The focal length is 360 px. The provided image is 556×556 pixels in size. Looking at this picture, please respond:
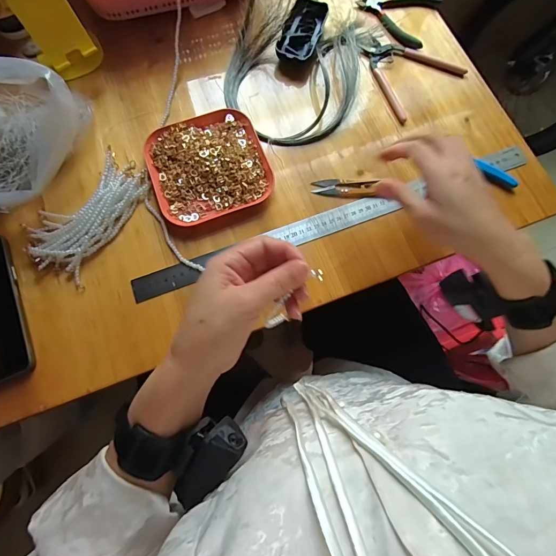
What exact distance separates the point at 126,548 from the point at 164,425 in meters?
0.09

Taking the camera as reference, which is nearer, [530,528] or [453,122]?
[530,528]

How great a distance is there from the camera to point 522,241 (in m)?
0.31

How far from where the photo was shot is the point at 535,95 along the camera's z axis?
3.332 ft

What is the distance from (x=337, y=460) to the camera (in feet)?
0.74

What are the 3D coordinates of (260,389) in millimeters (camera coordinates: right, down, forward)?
(-27, 163, 554)

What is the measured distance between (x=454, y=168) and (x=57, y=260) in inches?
17.01

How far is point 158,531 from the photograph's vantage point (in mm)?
280

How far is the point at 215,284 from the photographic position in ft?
0.85

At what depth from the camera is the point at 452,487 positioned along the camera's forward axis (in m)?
0.20

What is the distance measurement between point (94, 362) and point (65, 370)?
31 millimetres

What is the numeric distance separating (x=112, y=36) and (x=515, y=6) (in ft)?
3.99

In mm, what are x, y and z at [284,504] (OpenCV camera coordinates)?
(3, 122, 207)

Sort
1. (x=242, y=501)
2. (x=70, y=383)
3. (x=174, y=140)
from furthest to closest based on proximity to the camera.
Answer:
(x=174, y=140), (x=70, y=383), (x=242, y=501)

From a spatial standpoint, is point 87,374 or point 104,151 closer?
point 87,374

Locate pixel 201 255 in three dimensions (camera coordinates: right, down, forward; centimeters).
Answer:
(-9.4, -2.9, 42.8)

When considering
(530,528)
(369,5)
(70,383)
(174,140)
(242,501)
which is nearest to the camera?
(530,528)

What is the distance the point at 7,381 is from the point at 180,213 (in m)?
0.26

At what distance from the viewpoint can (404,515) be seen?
19.0 cm

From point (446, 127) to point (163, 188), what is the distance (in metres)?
0.38

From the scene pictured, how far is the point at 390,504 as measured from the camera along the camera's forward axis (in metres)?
0.20

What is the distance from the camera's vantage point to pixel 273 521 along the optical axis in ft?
0.66

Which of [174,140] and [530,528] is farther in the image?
[174,140]
